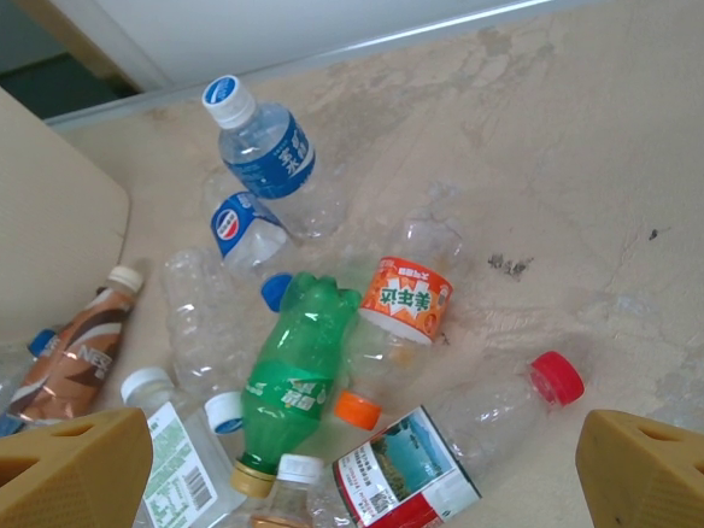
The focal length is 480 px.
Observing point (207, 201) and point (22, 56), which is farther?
point (22, 56)

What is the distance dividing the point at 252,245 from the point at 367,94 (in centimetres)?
21.2

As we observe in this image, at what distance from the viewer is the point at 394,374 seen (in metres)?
0.325

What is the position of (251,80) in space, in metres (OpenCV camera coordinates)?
(-0.129, -0.235, 0.605)

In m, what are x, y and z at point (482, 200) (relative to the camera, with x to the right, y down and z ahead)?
(0.109, -0.052, 0.392)

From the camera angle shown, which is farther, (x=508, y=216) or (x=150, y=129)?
(x=150, y=129)

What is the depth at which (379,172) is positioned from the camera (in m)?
0.450

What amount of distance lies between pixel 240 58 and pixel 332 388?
1.798 ft

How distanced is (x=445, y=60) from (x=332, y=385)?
0.342 metres

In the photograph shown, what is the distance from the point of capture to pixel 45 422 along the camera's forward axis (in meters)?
0.416

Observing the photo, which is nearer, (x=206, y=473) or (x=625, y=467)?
(x=625, y=467)

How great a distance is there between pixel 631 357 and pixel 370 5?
1.630 ft

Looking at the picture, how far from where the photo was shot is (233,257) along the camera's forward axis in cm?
42.1

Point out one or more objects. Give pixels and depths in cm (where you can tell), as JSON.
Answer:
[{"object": "orange-labelled bottle", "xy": [408, 297], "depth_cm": 31.7}, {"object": "green bottle", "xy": [293, 377], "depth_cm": 32.9}, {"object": "red-capped clear bottle", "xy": [459, 445]}]

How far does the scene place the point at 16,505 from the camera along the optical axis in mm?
61

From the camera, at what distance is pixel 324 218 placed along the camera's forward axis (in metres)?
0.424

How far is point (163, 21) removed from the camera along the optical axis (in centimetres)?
66.1

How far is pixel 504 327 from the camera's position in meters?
0.340
